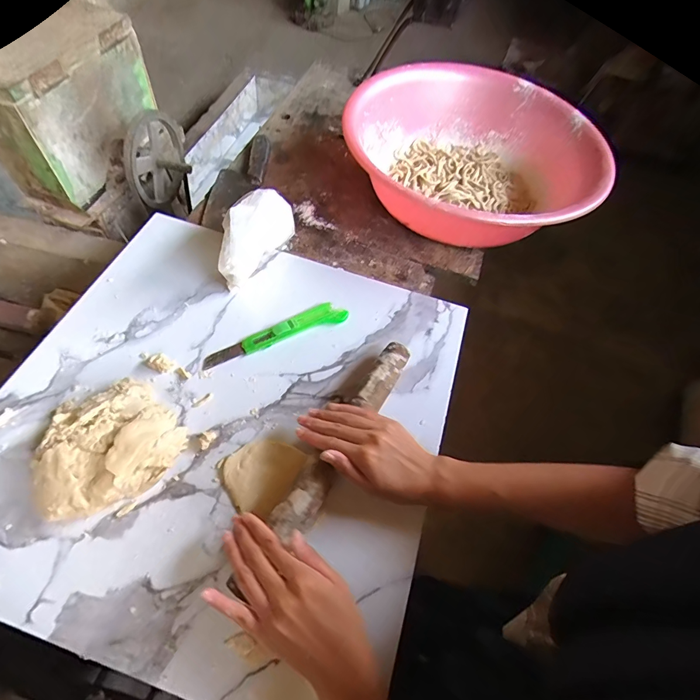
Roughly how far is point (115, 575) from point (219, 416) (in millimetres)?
173

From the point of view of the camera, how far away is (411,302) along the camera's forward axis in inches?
21.82

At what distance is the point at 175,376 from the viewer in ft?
1.52

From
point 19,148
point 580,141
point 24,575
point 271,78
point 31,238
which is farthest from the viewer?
point 271,78

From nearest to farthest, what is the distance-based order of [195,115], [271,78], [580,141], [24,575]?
[24,575]
[580,141]
[195,115]
[271,78]

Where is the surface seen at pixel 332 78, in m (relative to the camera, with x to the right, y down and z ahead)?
(-0.040, -0.603, 0.860)

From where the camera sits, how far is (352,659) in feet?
0.99

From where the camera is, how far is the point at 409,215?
564mm

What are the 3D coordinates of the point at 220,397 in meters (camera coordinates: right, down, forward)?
(-0.154, 0.056, 0.459)

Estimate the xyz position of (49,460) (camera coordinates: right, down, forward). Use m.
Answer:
(-0.280, 0.103, 0.360)

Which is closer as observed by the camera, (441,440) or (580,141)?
(441,440)

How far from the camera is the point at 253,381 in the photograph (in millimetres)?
472

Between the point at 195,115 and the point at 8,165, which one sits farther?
the point at 195,115

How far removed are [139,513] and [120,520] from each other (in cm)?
1.7

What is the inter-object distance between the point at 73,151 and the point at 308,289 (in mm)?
614

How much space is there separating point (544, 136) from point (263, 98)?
6.328 ft

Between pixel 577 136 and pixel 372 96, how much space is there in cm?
34.7

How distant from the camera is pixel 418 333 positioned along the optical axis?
52.6cm

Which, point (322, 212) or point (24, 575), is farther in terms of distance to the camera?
point (322, 212)

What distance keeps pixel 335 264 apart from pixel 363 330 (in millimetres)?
132

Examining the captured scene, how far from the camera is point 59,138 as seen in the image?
726mm

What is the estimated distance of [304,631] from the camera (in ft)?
0.99

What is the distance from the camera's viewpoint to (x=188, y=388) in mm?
459
